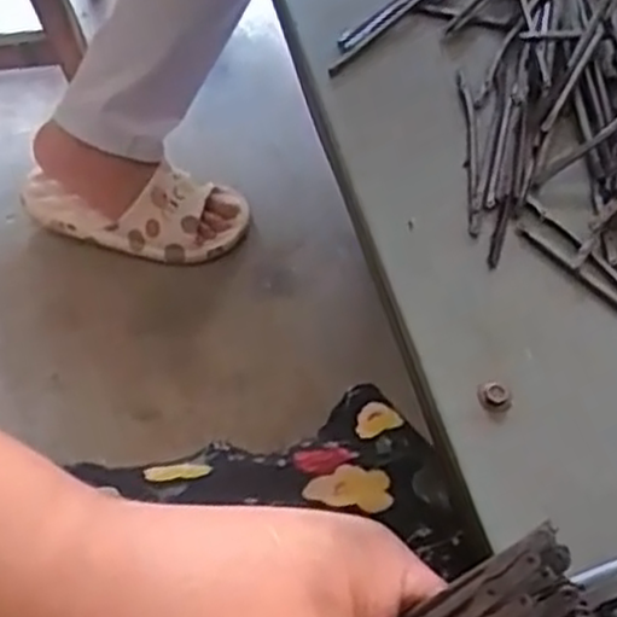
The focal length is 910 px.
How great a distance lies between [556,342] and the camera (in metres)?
0.375

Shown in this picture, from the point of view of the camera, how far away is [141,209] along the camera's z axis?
3.168ft

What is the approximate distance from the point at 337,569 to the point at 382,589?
1.4cm

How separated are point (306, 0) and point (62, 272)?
1.946 feet

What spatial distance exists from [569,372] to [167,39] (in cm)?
64.5

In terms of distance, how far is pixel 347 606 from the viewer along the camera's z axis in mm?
210

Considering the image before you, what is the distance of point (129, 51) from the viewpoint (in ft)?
2.903

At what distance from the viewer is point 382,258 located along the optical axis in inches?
16.01

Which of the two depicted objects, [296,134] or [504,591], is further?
[296,134]

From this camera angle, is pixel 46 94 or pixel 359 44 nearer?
pixel 359 44

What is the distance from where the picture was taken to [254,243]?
3.376ft

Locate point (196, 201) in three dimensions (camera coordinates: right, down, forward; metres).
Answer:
(-0.122, -0.117, 0.988)

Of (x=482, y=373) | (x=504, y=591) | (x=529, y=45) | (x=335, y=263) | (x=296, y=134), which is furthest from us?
(x=296, y=134)

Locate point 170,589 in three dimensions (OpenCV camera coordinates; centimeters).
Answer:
(-3.0, 6.2, 20.2)

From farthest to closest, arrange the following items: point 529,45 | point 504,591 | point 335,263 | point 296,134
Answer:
1. point 296,134
2. point 335,263
3. point 529,45
4. point 504,591

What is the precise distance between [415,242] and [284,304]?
0.554m

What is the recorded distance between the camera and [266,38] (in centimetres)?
116.5

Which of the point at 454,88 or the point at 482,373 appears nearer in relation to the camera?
the point at 482,373

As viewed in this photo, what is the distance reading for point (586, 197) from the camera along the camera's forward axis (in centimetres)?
41.3

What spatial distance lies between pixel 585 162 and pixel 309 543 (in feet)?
0.873

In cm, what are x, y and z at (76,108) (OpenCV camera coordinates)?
(-23.5, -20.4, 92.6)

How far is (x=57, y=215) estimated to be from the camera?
0.988 m

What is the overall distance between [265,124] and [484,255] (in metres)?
0.766
